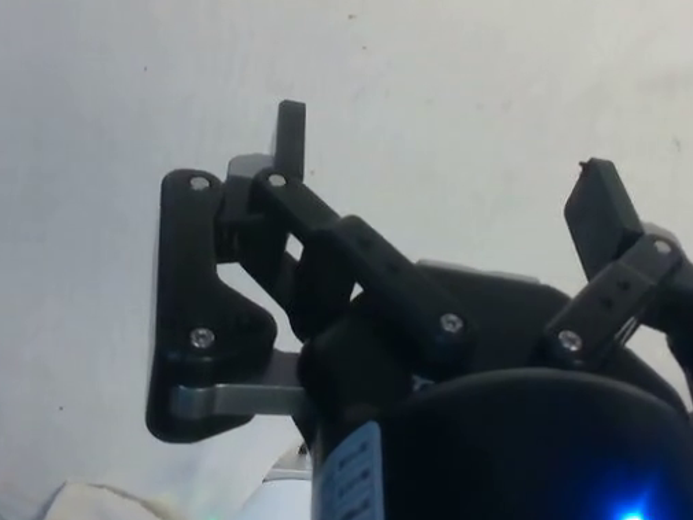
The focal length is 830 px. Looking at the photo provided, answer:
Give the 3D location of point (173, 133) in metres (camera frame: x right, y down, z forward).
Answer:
(-0.117, -0.085, 0.563)

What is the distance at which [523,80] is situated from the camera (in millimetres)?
553

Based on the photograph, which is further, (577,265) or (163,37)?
(577,265)

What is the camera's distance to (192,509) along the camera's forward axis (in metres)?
0.830

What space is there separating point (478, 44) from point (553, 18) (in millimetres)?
48

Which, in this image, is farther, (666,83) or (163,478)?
(163,478)

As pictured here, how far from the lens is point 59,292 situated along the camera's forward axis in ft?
2.122

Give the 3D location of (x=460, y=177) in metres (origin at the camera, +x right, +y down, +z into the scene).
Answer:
(0.082, -0.059, 0.599)

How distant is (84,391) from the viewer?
71.8 centimetres

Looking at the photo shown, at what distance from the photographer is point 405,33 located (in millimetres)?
527

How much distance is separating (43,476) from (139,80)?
437 mm

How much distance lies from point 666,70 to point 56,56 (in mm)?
392

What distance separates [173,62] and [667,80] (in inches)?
12.73

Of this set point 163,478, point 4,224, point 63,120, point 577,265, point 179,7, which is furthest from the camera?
point 163,478

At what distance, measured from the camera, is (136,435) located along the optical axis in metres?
0.759

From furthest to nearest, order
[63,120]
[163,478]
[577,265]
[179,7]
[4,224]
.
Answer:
[163,478] > [577,265] > [4,224] > [63,120] > [179,7]

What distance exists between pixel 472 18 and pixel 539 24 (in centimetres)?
4.3

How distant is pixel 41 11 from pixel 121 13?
0.047 meters

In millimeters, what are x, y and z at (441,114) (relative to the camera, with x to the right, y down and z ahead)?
(64, -98, 566)

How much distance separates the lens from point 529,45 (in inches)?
21.17

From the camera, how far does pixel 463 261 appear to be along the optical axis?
649 mm

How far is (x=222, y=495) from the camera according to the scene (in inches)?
32.30

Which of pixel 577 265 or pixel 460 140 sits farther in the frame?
pixel 577 265
